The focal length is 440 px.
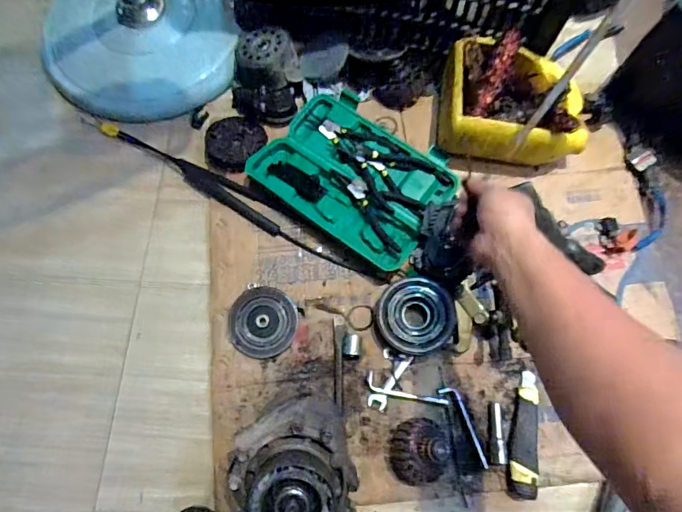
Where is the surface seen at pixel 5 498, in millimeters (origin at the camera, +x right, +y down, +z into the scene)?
(-481, 347, 630)

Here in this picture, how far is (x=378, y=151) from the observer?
0.73m

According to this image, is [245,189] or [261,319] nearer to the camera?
[261,319]

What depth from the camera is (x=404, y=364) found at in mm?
649

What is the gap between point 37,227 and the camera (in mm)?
723

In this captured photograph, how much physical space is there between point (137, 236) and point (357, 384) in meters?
0.43

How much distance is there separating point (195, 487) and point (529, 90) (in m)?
0.76

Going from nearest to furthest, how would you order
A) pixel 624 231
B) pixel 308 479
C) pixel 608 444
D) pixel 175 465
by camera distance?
pixel 608 444
pixel 308 479
pixel 175 465
pixel 624 231

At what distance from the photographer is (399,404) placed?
63.2 centimetres

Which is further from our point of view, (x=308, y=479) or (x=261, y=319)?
(x=261, y=319)

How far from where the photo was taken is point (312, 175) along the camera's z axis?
721mm

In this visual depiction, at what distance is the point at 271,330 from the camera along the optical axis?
65.7cm

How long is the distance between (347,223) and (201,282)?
0.820ft

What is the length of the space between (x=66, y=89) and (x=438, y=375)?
2.760 feet

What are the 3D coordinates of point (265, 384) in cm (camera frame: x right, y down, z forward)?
(-11.1, 18.8, 64.5)

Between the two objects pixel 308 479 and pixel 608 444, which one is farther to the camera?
pixel 308 479

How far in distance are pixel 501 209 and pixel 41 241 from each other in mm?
708

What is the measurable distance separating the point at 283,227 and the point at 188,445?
351mm

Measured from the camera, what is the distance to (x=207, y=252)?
0.71 m

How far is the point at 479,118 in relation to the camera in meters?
0.64

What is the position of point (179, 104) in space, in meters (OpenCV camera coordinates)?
(-0.281, -0.264, 0.770)

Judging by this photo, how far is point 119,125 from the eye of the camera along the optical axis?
0.79 m

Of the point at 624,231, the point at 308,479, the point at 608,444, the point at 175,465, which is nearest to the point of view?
the point at 608,444
